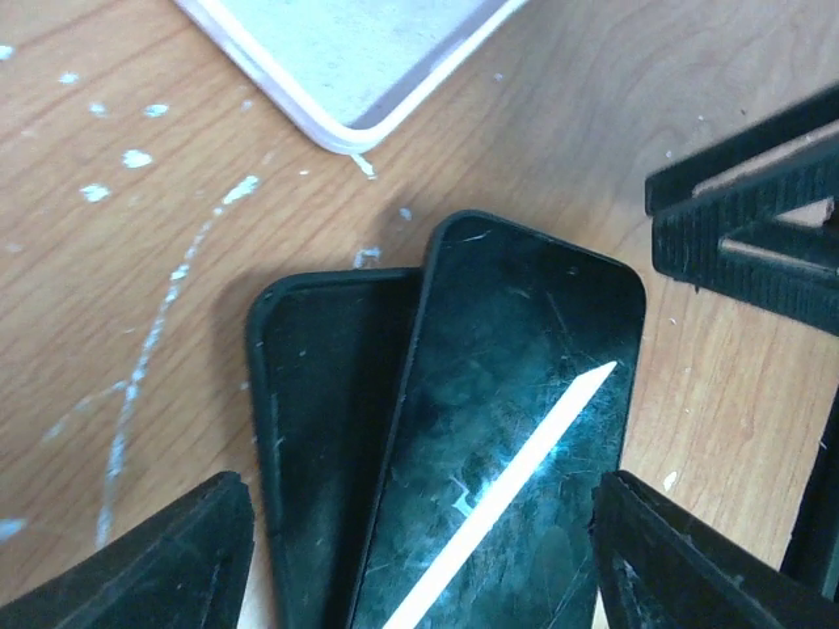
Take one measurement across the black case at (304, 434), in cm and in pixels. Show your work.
True size: about 7.7 cm
Opposite edges: (272, 578), (342, 271)
Apparent size = sqrt((342 - 272)^2 + (578 - 271)^2) = 315 px
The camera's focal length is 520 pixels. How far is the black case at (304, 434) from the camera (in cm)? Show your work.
Depth = focal length * true size / apparent size = 520 * 7.7 / 315 = 12.7 cm
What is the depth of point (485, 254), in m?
0.139
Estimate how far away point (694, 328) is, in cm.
20.8
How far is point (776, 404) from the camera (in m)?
0.229
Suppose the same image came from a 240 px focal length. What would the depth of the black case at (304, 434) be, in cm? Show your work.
Depth = focal length * true size / apparent size = 240 * 7.7 / 315 = 5.9 cm
